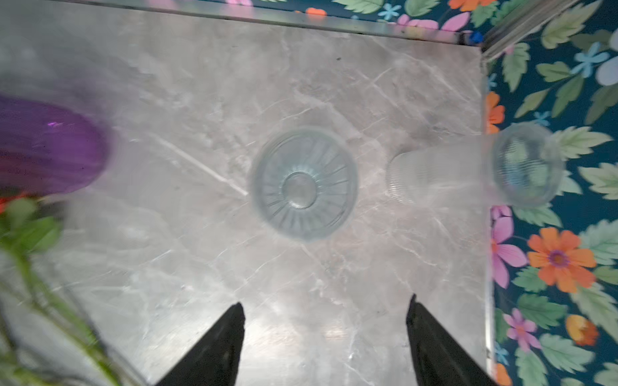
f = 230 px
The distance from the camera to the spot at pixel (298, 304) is 35 centimetres.
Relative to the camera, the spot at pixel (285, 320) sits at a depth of 35 centimetres.
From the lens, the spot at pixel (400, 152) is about 37 centimetres away.
